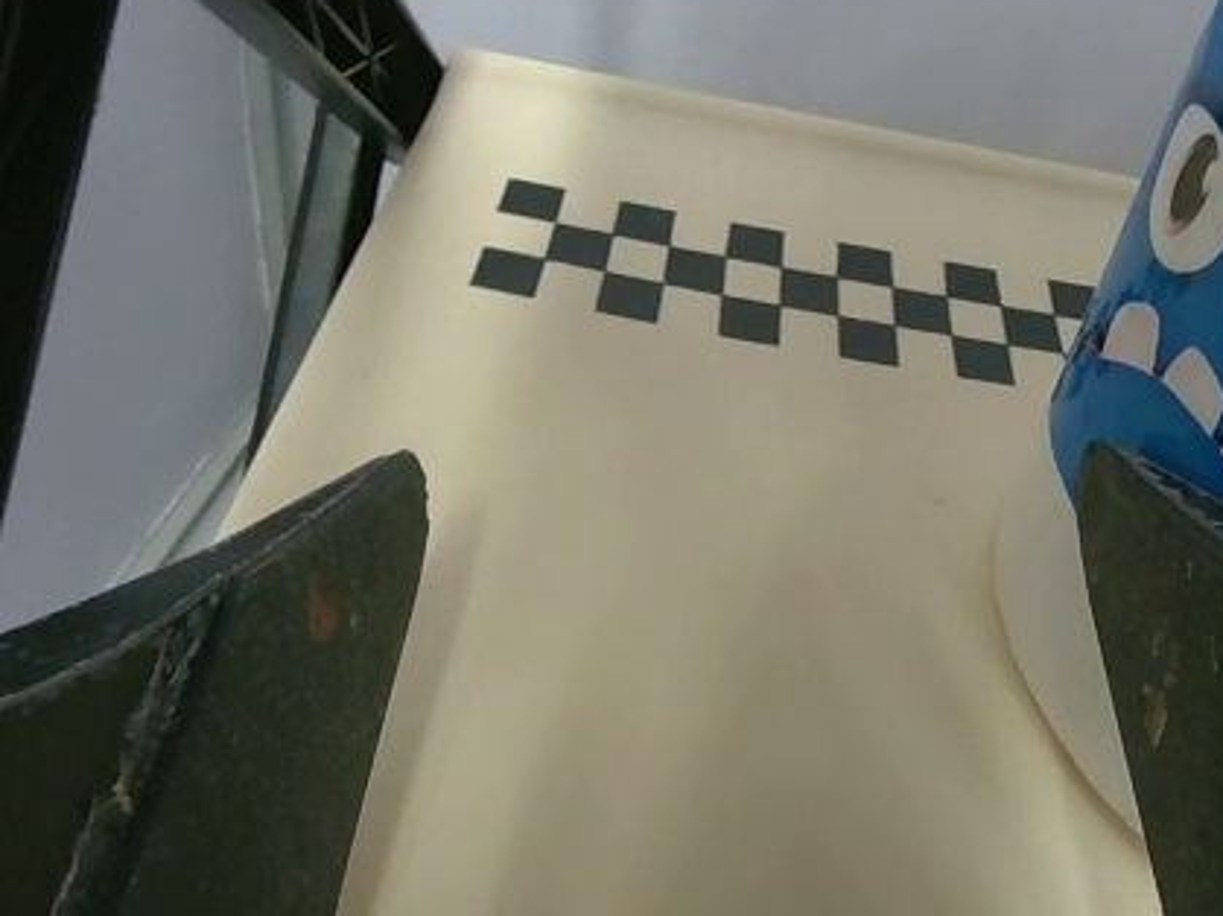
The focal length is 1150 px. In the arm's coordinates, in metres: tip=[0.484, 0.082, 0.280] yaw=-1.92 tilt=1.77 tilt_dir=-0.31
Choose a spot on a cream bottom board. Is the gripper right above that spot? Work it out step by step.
Cream bottom board: at (725, 768)
Spot straight below the gripper: (710, 642)
Gap right in the image ~ 0.002 m
Gap up in the image ~ -0.021 m
Image right, in the arm's axes = (cos(yaw), sin(yaw)) = (cos(-1.92), sin(-1.92)) = (-0.342, -0.940)
Image up, in the arm's axes = (-sin(yaw), cos(yaw)) = (0.940, -0.342)
Move = gap right * image right + gap up * image up = 0.002 * (-0.342, -0.940) + (-0.021) * (0.940, -0.342) = (-0.020, 0.005) m
Goal = tip + move = (0.484, 0.082) + (-0.020, 0.005) = (0.464, 0.087) m
Distance to move = sqrt((-0.020)**2 + 0.005**2) = 0.021 m
Lined up (within 0.02 m)? 0.021 >= 0.02, so no
